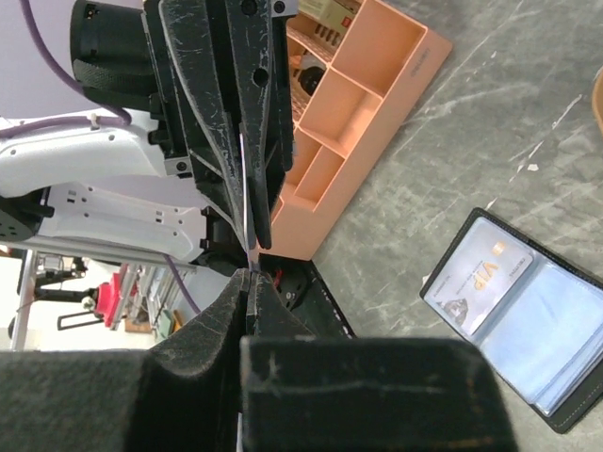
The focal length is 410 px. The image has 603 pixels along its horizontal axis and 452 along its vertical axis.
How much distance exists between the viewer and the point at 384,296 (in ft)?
1.522

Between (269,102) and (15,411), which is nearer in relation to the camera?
(15,411)

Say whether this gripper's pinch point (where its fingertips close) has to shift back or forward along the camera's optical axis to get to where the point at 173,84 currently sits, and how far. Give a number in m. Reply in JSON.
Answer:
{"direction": "forward", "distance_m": 0.055}

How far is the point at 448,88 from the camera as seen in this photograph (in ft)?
1.467

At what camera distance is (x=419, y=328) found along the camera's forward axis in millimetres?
419

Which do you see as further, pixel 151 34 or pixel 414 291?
pixel 414 291

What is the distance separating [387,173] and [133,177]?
1.737 feet

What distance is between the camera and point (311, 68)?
619mm

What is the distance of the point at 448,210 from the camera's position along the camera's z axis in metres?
0.419

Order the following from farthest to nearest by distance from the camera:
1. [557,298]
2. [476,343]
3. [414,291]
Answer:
[414,291], [476,343], [557,298]

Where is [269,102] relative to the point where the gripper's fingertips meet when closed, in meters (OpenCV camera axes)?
(0.001, -0.081, 0.058)

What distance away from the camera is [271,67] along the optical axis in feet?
0.637

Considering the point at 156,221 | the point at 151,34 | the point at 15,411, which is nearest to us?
the point at 15,411

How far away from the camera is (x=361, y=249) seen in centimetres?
50.9

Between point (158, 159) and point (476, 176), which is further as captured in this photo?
point (476, 176)

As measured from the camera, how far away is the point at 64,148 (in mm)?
335

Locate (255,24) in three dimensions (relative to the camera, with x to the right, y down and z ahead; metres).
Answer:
(-0.021, -0.093, 0.186)

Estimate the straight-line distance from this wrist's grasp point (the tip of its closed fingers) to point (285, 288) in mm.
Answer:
471

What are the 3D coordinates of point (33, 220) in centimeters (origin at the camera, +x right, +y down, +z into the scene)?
(-28.4, -0.5, 40.9)

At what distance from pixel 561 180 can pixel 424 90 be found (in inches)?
7.55

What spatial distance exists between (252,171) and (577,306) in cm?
26.5

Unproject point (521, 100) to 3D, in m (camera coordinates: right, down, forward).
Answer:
(0.196, -0.113, 0.379)

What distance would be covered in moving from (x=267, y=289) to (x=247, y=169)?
0.077 m

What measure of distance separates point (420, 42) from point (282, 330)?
42.8 cm

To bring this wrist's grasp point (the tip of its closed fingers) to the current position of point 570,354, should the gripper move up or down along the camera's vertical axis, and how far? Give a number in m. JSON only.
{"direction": "down", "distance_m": 0.073}

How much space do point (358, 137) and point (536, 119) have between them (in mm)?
183

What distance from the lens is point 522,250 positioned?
34.4cm
